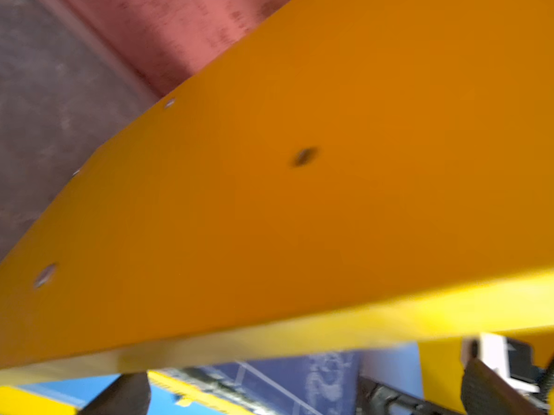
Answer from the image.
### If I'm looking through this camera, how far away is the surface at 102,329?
8.3 cm or so.

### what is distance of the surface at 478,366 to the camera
I'd estimate 8.4 cm.

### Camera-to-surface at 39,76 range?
Somewhere near 30.3 cm.

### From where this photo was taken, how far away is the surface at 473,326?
Close to 3.8 cm.

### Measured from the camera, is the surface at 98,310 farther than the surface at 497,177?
Yep.

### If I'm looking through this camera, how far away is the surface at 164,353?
6.8 cm or so.

